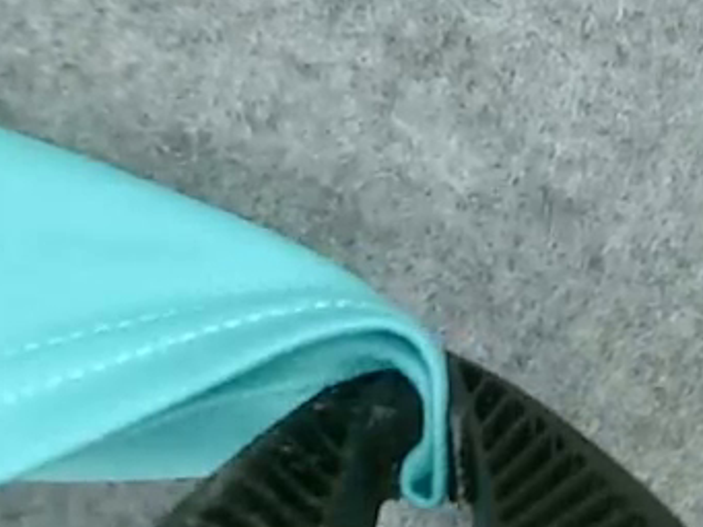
Measured from the camera, the spot at x=384, y=447 is 12 cm away.
Ranking the spot at x=633, y=155 and the spot at x=386, y=480 by depth, the farther comes out as the spot at x=633, y=155.
The spot at x=633, y=155 and the spot at x=314, y=443 sit about 8 cm from each other.
Ranking the spot at x=547, y=143 and the spot at x=508, y=402 by depth, the farther comes out as the spot at x=547, y=143.
Judging by eye, the spot at x=314, y=443 is 12 cm from the camera.
The camera is separated from the spot at x=555, y=178 by 16 cm.
